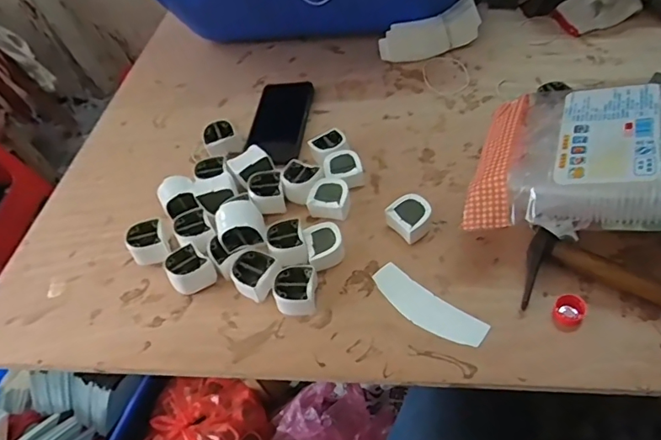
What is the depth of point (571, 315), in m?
0.493
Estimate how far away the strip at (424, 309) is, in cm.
53.1
